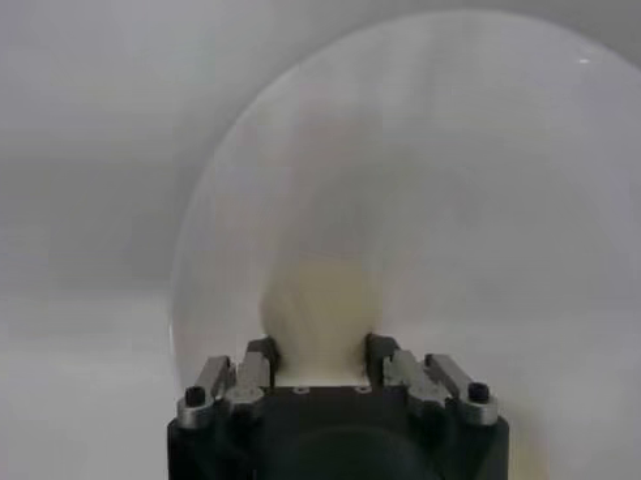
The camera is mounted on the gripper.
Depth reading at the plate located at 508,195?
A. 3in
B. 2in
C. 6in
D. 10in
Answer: D. 10in
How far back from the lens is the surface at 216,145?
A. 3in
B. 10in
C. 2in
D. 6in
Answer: B. 10in
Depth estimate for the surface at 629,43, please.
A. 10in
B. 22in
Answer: A. 10in
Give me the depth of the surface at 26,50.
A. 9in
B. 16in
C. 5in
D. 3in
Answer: A. 9in
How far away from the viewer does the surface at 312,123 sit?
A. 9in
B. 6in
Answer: A. 9in
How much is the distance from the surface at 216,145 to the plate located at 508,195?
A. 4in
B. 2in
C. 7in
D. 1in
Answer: C. 7in
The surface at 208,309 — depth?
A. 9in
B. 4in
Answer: A. 9in
